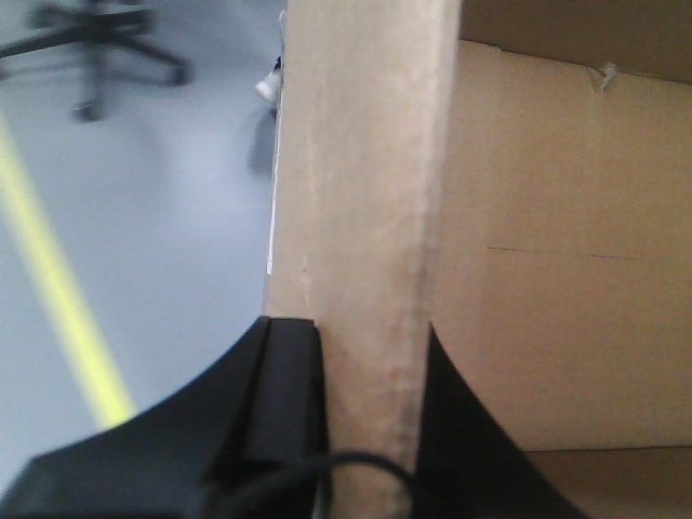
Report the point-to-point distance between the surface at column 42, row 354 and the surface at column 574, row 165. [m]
1.085 m

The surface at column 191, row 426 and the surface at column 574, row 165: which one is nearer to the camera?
The surface at column 191, row 426

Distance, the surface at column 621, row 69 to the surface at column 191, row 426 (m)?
0.356 m

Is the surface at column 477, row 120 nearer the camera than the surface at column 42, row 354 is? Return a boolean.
True

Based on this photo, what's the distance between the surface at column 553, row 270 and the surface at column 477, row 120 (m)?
0.105 m

